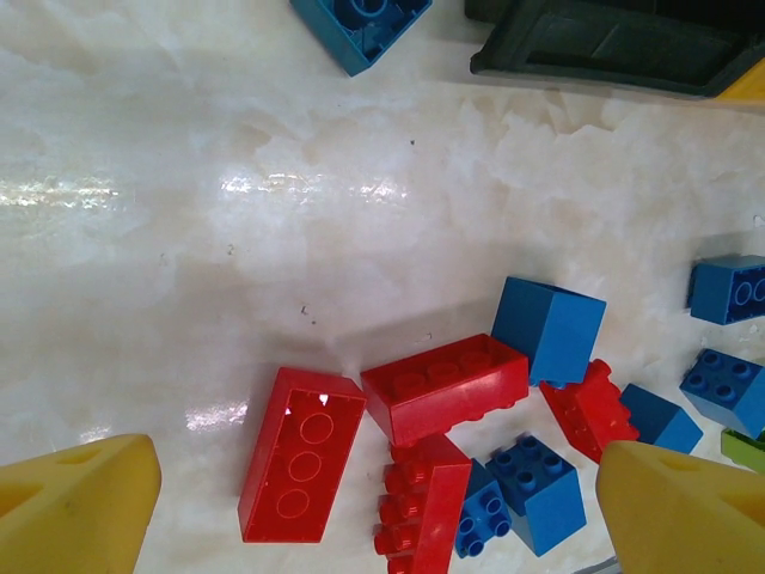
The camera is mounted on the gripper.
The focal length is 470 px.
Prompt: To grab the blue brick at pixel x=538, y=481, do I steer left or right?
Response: right

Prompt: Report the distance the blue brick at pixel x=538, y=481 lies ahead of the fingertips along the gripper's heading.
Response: 9.1cm

